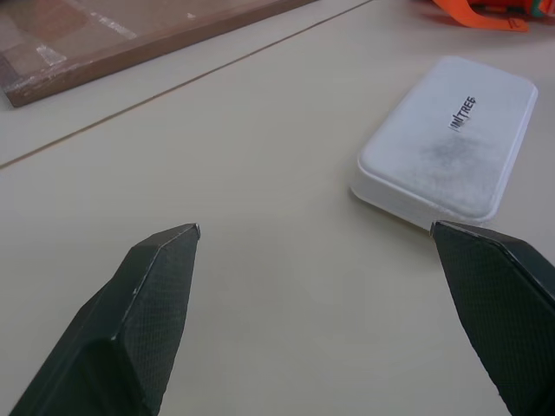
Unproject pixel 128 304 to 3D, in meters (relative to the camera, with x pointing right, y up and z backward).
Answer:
(-0.026, -0.017, -0.061)

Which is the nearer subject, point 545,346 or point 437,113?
point 545,346

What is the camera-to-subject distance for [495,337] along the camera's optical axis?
71mm

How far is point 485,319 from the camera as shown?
7.5cm

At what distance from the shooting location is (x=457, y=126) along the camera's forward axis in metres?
0.187

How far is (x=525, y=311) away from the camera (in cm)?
6.3

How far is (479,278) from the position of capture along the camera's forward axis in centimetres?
7.8

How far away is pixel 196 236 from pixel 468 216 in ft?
0.394

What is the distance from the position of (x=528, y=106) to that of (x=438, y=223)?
0.163 m

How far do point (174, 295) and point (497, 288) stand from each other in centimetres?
7.1

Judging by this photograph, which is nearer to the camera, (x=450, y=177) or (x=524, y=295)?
(x=524, y=295)

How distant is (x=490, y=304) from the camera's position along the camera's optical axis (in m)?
0.073

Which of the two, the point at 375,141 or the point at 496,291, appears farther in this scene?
the point at 375,141

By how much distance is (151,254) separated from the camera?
0.235 ft

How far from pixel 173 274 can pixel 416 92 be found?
189 mm

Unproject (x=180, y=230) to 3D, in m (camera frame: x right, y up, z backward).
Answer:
(-0.026, -0.006, -0.093)

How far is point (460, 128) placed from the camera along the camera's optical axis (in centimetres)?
18.6

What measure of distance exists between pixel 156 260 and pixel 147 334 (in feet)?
0.048

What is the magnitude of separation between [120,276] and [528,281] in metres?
0.079

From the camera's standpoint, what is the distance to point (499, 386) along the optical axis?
0.071 meters

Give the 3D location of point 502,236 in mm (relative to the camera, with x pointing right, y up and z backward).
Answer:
(52, -6, -79)
